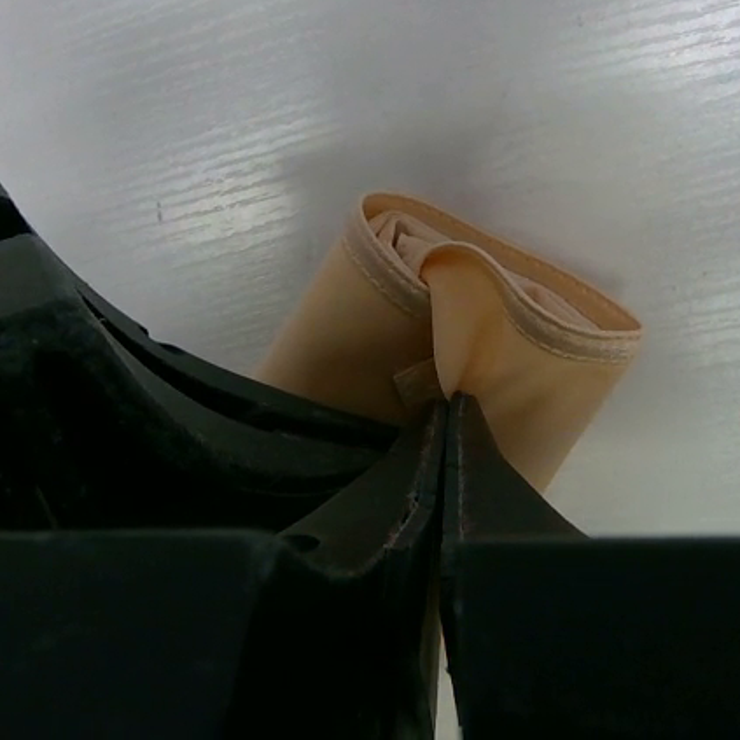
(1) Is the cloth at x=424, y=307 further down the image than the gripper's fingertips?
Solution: no
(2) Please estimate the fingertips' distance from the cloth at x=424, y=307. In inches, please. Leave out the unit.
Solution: 0.9
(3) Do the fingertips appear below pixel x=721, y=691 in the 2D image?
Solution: no
